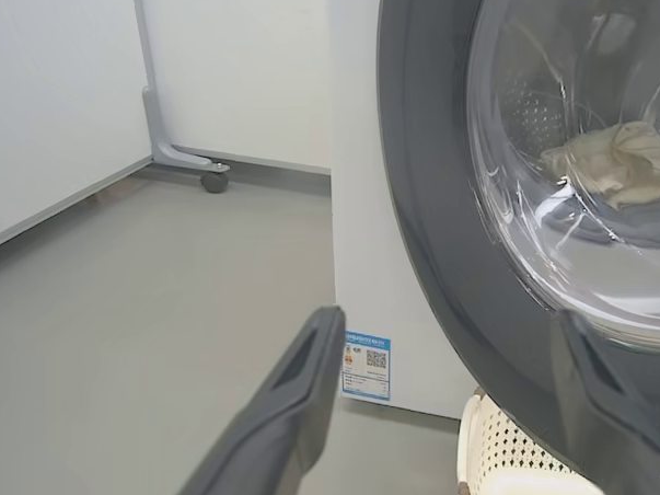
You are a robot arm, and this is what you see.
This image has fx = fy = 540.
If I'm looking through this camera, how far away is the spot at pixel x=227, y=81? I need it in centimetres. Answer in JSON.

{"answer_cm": 124.4}

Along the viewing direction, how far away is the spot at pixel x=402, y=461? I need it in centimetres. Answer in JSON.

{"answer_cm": 63.8}

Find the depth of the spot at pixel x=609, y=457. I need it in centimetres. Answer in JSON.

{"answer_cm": 7.5}

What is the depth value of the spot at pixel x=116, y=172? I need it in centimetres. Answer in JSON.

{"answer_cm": 128.0}

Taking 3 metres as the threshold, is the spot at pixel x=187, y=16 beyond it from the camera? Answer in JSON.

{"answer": false}

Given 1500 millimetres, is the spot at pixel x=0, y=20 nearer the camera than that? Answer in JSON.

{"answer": true}

